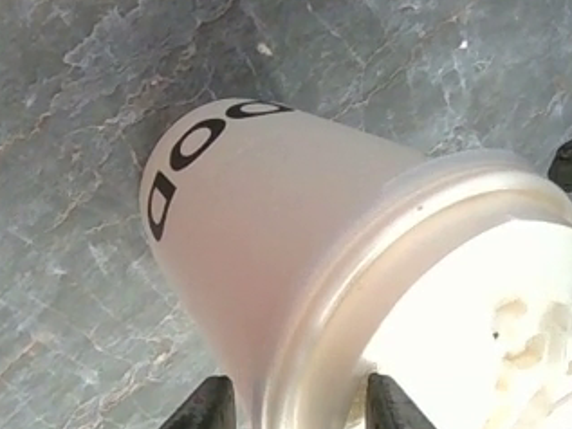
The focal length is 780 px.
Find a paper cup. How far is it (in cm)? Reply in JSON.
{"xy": [359, 258], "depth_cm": 14.1}
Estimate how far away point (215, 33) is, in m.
0.229
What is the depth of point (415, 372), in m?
0.154
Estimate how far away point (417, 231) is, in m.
0.143
